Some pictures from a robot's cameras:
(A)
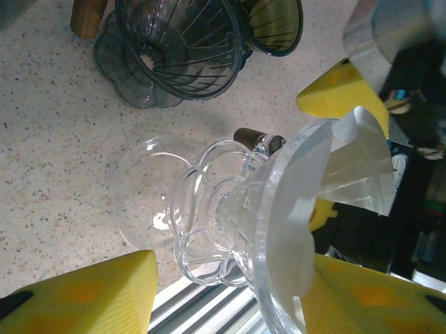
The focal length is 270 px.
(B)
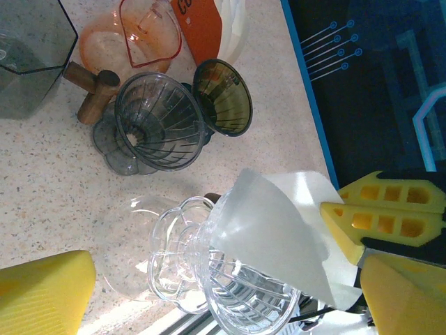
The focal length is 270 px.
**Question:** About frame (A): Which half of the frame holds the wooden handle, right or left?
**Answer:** left

